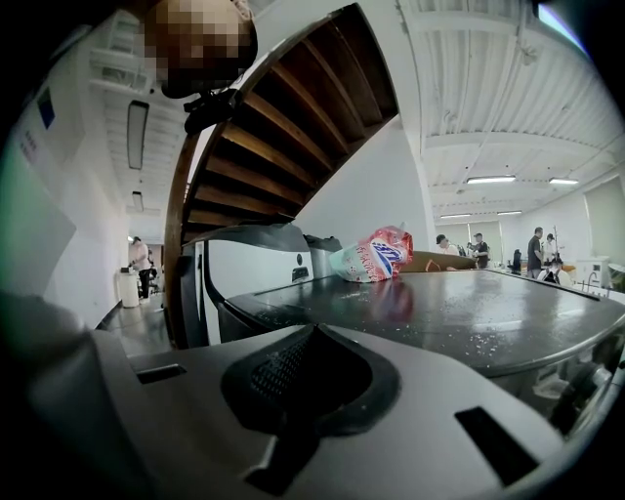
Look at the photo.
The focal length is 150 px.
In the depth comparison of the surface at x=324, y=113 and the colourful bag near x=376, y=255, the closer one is the colourful bag near x=376, y=255.
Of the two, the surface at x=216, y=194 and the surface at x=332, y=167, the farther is the surface at x=332, y=167.
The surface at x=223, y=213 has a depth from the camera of 1.6 m.
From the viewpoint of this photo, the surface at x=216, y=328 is 0.5 m away.
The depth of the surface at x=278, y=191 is 1.7 m.
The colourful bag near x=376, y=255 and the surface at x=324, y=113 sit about 1.5 m from each other.
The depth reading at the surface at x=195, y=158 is 1.2 m.
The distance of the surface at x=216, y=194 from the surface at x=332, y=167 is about 1.4 m.
